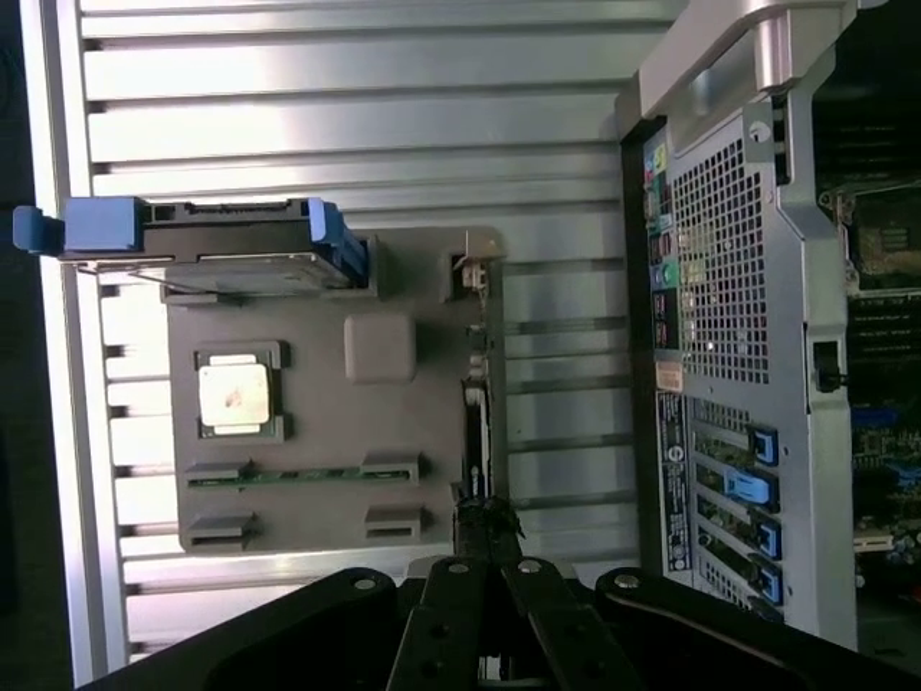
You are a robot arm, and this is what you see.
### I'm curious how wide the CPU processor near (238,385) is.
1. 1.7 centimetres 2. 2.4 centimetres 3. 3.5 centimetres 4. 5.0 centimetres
4.

